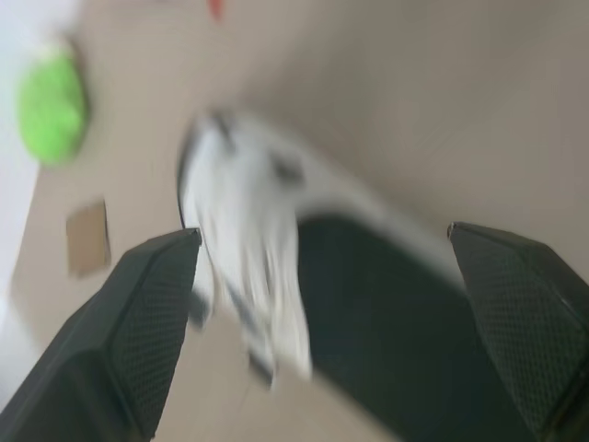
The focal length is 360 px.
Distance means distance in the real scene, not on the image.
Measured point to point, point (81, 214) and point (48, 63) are 0.156 metres apart.
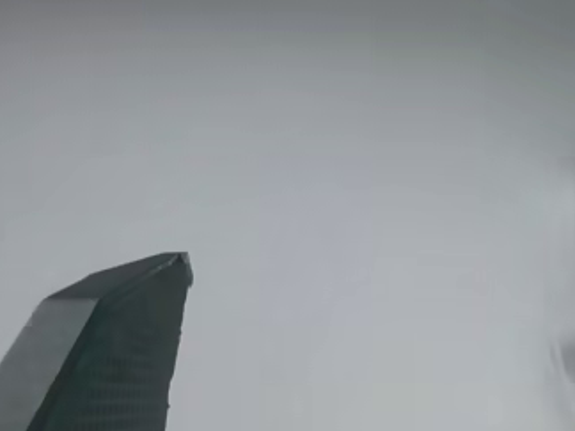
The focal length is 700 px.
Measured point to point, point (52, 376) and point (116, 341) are 0.011 metres apart.
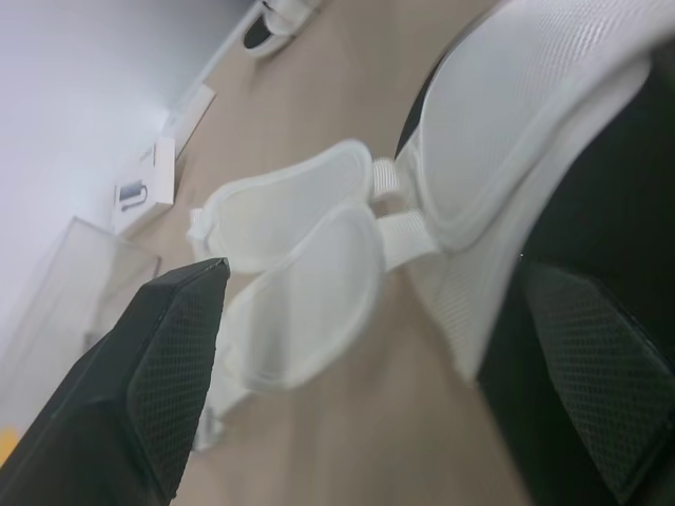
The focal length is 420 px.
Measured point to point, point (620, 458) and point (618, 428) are 0.005 metres apart.
